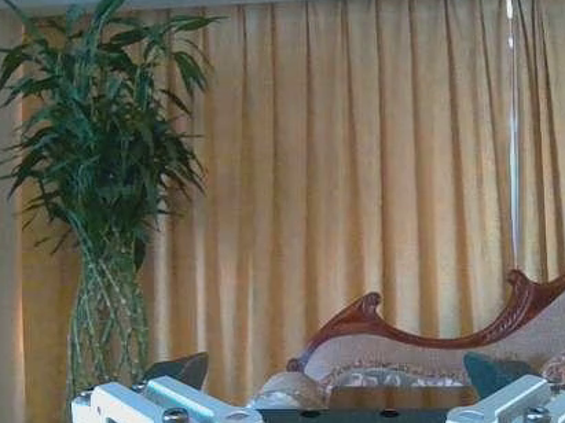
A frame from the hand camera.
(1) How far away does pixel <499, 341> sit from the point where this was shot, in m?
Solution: Depth: 2.01 m.
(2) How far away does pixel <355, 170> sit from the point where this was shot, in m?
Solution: Depth: 2.68 m.
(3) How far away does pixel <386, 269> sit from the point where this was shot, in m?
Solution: Depth: 2.62 m.
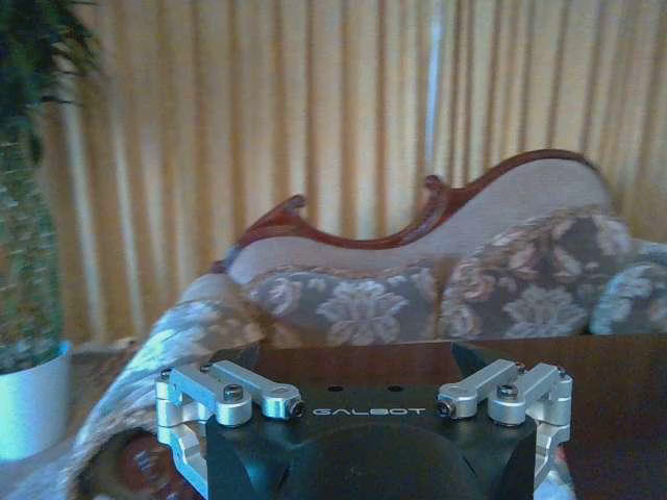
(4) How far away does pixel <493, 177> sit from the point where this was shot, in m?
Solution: Depth: 1.70 m.
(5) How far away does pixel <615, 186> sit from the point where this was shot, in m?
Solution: Depth: 2.34 m.
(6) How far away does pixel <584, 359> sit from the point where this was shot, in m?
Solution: Depth: 0.47 m.
